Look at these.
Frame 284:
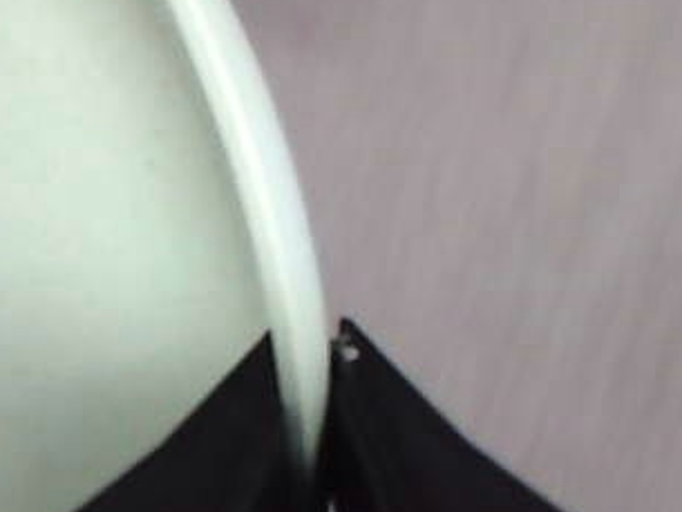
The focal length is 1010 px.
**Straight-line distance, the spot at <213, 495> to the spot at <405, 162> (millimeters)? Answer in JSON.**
{"answer_mm": 341}

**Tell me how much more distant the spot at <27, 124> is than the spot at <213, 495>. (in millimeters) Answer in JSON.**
{"answer_mm": 70}

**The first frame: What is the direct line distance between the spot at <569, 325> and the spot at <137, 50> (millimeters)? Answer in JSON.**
{"answer_mm": 265}

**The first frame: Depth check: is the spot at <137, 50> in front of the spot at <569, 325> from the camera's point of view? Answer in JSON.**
{"answer": true}

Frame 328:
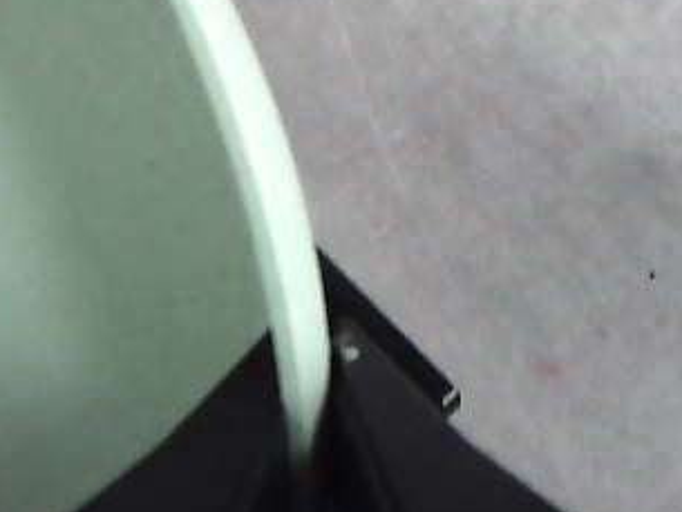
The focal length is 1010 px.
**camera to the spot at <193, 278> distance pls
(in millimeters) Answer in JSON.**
{"answer_mm": 146}

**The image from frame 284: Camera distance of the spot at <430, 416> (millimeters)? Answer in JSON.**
{"answer_mm": 105}

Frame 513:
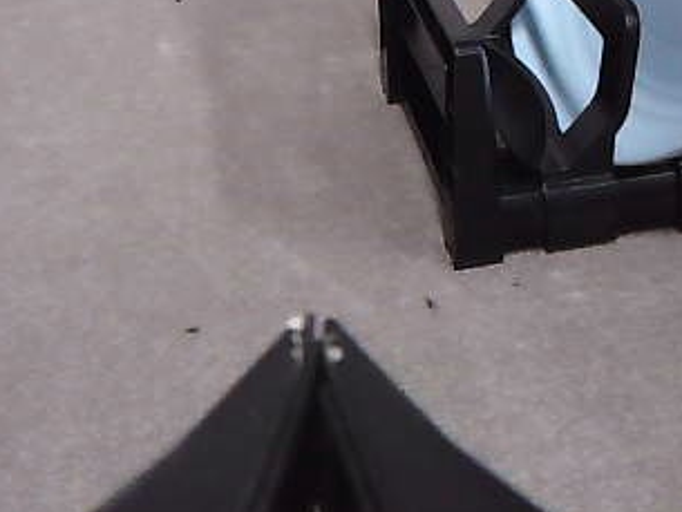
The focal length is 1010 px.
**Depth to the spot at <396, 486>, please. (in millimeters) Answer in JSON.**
{"answer_mm": 90}

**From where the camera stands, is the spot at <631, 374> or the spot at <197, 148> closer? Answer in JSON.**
{"answer": "spot at <631, 374>"}

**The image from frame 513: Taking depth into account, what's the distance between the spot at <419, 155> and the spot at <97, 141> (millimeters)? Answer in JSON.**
{"answer_mm": 127}

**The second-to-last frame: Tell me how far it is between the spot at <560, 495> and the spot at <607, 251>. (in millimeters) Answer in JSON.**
{"answer_mm": 134}

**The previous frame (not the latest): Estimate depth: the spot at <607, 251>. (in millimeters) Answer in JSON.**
{"answer_mm": 471}

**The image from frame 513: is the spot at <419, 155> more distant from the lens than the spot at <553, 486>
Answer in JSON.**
{"answer": true}

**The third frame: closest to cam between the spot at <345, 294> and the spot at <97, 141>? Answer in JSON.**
{"answer": "spot at <345, 294>"}

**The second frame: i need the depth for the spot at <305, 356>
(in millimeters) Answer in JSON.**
{"answer_mm": 107}

